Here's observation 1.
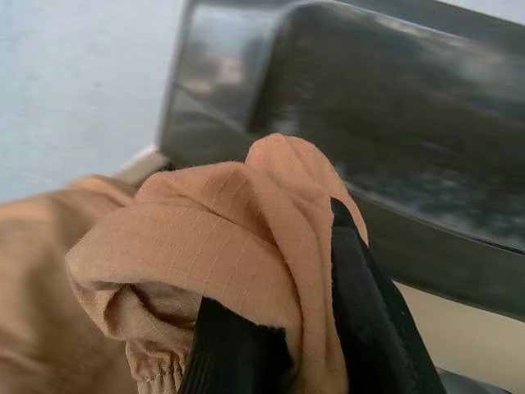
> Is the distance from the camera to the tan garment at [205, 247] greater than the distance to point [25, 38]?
nope
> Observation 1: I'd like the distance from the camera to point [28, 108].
approximately 43.3 centimeters
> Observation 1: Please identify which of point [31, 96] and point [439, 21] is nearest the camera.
point [439, 21]
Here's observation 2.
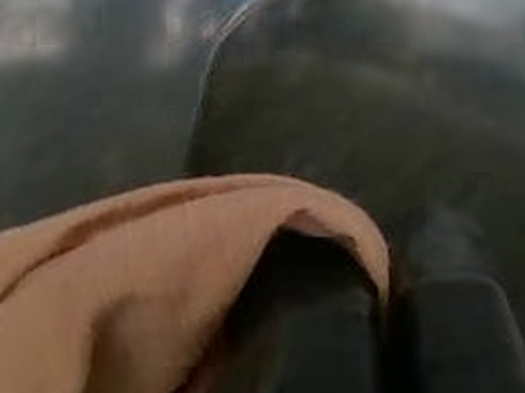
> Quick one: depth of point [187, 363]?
approximately 7.8 centimeters
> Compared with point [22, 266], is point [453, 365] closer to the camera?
yep
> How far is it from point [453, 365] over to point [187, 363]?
approximately 2.6 centimeters
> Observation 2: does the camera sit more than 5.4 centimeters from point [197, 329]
yep
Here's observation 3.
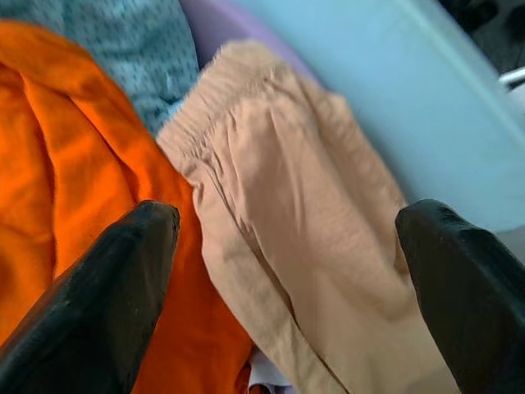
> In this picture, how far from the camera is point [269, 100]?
approximately 16.2 centimeters
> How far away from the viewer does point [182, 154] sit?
approximately 16.6 centimeters
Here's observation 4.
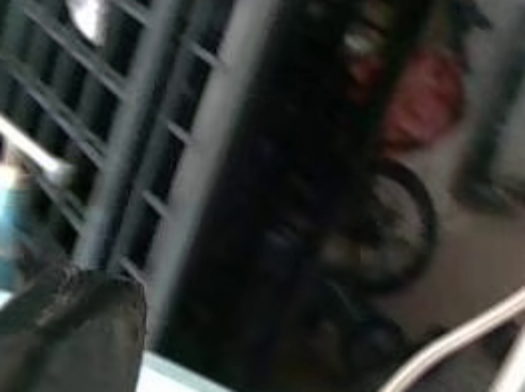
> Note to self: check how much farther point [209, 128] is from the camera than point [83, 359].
approximately 120.9 centimeters
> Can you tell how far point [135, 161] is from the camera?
approximately 143.6 centimeters
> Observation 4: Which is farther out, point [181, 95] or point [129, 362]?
point [181, 95]
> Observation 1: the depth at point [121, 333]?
approximately 7.8 centimeters
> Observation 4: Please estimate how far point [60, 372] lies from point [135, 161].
approximately 137.6 centimeters
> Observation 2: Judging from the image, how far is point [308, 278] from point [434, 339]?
approximately 1.2 centimeters
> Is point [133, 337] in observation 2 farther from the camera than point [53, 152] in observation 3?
nope
